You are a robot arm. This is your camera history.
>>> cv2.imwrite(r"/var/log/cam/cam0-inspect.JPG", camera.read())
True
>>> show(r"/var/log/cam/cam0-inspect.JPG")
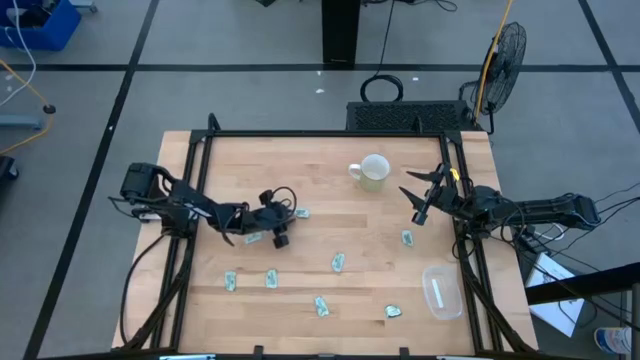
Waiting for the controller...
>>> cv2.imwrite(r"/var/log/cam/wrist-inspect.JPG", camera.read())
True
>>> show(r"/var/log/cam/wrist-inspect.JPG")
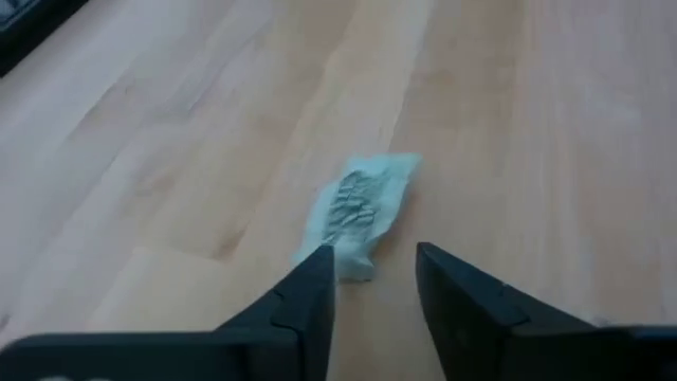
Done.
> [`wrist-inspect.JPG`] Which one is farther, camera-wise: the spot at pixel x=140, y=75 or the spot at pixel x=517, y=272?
the spot at pixel x=140, y=75
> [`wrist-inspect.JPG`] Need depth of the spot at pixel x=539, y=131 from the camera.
14.0 centimeters
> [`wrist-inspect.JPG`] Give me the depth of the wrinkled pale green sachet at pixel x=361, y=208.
12.4 centimeters
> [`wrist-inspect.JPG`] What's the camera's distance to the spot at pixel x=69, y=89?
23.1 centimeters
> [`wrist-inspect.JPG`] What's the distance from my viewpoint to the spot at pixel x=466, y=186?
13.3 centimeters
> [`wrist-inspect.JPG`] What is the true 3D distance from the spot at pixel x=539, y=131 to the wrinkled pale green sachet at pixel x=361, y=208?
8.2 centimeters
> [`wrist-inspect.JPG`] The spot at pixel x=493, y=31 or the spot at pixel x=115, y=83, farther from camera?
the spot at pixel x=115, y=83
